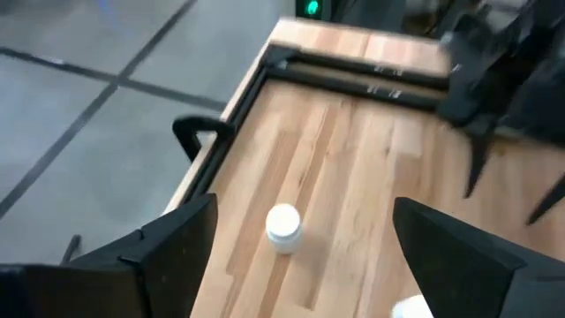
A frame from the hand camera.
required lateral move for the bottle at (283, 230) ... Left
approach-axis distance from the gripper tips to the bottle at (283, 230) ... 16.4 cm
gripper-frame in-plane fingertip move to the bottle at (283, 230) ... Left: 1.1 cm and down: 11.6 cm
